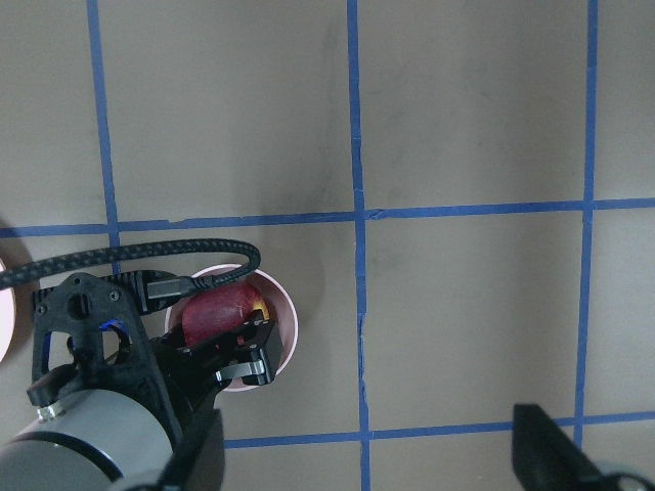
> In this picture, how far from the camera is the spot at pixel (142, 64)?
0.442 metres
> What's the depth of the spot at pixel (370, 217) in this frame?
0.473 metres
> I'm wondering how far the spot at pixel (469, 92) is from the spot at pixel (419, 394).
0.312 metres
